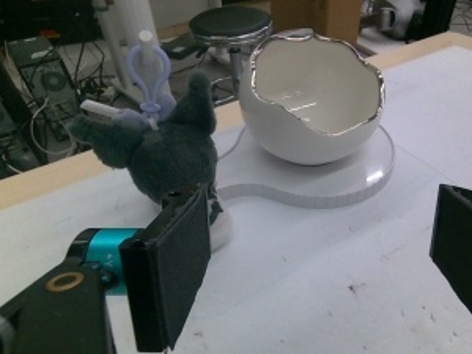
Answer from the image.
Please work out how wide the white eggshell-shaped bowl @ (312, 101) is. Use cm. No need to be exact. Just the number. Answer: 13
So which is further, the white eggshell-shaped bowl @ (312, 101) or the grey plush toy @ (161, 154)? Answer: white eggshell-shaped bowl
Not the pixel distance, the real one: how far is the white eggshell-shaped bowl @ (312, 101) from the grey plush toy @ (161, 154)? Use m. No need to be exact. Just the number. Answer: 0.19
